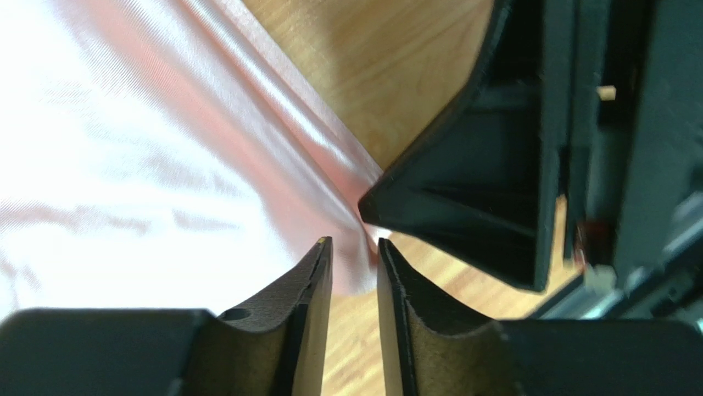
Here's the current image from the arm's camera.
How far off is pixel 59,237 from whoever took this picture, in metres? 0.153 metres.
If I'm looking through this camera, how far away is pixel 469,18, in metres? 0.164 metres.
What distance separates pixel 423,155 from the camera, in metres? 0.122 metres.
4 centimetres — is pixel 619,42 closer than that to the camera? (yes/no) No.
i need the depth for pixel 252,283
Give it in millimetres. 184 millimetres.
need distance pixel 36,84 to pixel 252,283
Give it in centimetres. 12.0 centimetres.
